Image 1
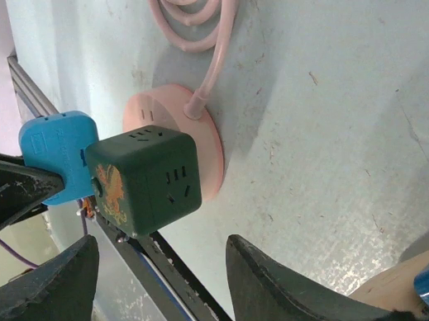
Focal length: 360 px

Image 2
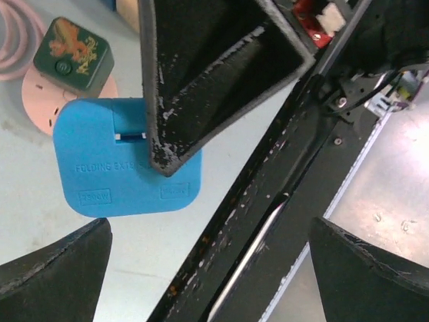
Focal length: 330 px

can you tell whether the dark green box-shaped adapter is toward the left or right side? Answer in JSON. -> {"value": "left"}
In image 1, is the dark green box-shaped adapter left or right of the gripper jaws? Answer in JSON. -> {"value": "left"}
